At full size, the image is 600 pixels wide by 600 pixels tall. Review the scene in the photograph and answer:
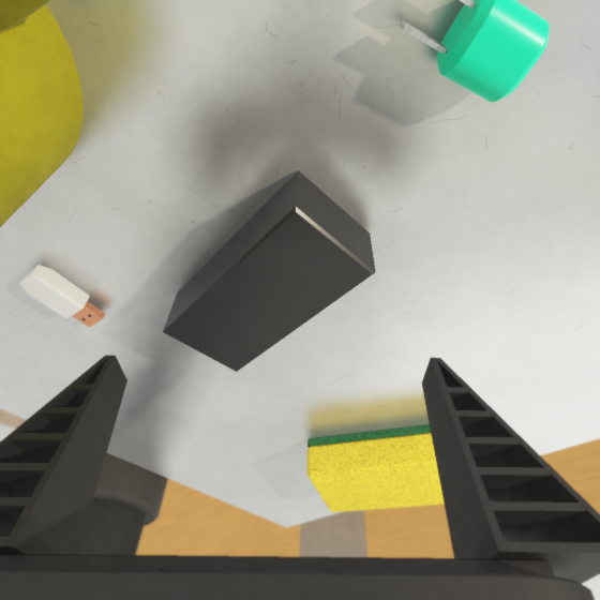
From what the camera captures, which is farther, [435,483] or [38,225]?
[435,483]

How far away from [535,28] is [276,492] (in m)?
0.383

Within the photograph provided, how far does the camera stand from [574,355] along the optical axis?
0.241 m

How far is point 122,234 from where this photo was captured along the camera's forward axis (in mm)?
193

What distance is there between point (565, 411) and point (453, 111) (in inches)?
9.03

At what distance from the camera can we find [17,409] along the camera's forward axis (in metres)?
0.303

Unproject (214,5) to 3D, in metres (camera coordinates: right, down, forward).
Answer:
(-0.027, -0.092, 0.131)

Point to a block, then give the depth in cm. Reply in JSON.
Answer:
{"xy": [272, 275], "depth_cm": 16.8}

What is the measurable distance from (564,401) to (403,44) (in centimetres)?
24.5

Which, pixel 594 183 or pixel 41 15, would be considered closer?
pixel 41 15

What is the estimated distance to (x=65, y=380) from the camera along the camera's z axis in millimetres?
276

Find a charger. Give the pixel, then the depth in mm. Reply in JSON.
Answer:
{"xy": [489, 46], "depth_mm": 120}

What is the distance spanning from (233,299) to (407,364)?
0.125 metres

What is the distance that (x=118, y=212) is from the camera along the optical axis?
7.28 inches

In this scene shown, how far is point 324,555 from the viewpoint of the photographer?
95.78 inches

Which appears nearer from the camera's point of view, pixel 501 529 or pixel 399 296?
pixel 501 529

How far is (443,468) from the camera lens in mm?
127

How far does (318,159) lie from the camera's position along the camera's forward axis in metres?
0.165

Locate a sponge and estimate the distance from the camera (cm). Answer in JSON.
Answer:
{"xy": [375, 469], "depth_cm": 28.7}

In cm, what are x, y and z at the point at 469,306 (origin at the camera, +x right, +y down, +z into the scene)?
(8.8, 0.4, 21.7)

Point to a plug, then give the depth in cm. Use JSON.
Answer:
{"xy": [60, 295], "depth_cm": 20.7}
